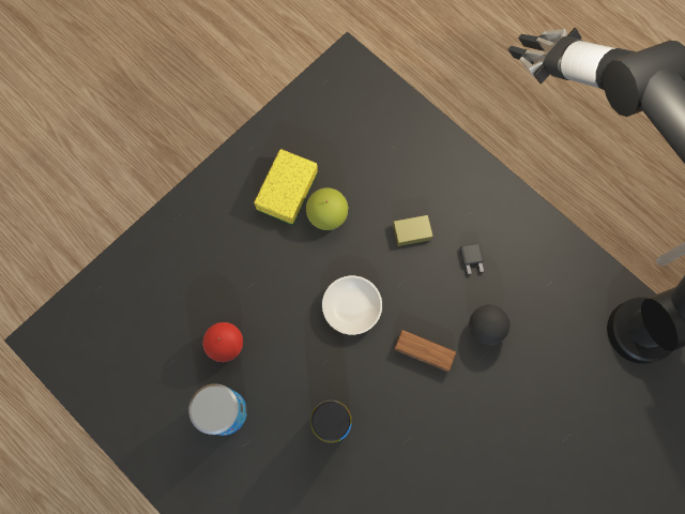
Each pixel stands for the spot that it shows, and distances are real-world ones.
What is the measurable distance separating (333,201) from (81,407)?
21.21 inches

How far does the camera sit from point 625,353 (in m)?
1.118

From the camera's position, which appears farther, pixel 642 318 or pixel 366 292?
pixel 366 292

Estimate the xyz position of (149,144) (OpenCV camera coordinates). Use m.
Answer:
(-0.560, -0.327, 1.951)

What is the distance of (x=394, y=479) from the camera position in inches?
42.74

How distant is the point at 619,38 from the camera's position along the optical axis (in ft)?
6.745

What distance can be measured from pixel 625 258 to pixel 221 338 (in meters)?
1.262

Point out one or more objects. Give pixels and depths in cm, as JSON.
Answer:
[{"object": "sponge", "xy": [286, 186], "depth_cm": 117.8}, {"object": "bowl", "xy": [352, 305], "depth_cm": 115.7}, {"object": "plug", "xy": [472, 256], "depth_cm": 117.1}, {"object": "can", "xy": [217, 410], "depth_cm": 100.5}]

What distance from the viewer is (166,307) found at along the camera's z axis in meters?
1.158

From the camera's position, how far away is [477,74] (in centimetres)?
201.9

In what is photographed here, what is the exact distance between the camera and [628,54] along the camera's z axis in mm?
976

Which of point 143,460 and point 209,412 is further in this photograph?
point 143,460

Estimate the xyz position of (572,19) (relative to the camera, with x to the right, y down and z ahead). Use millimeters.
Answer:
(706, -729, 2072)

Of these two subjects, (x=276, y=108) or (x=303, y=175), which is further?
(x=276, y=108)

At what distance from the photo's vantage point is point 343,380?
1.127 meters

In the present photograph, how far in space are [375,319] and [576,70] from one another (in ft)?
1.673

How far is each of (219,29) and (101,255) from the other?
3.654 ft

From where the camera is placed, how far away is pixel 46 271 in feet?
6.060
